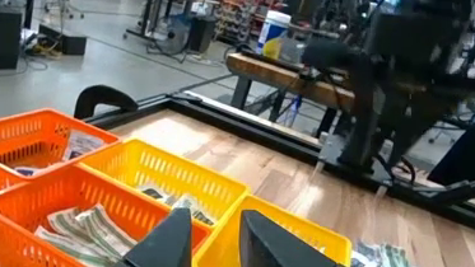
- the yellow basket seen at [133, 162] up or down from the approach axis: down
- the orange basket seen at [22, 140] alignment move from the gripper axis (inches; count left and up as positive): (+7.7, -3.3)
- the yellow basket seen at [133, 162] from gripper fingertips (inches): 15.4
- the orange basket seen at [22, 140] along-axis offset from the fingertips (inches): 14.3
